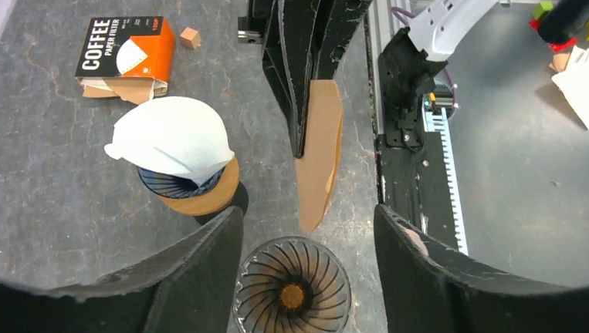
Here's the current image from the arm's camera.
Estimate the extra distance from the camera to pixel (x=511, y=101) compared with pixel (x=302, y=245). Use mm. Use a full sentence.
The distance from the camera to pixel (x=511, y=101) minus the distance to pixel (x=302, y=245) comes out to 281 mm.
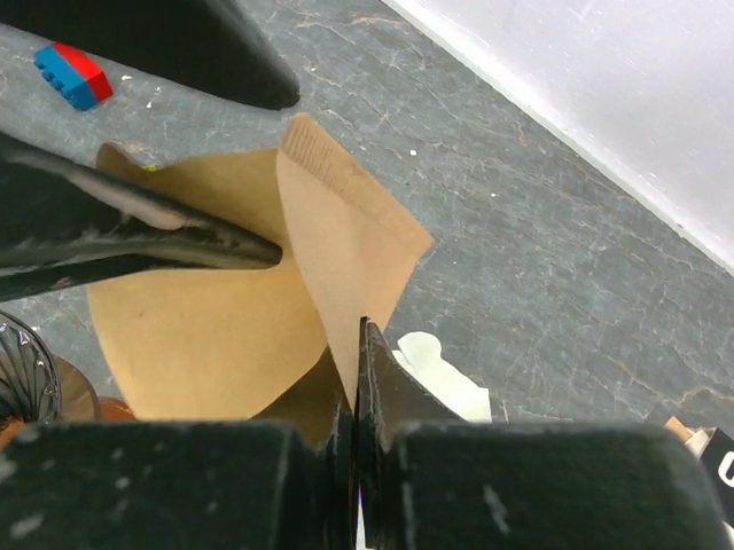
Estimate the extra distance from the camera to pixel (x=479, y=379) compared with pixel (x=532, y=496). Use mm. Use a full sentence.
The distance from the camera to pixel (x=479, y=379) minus the distance to pixel (x=532, y=496) comes out to 419 mm.
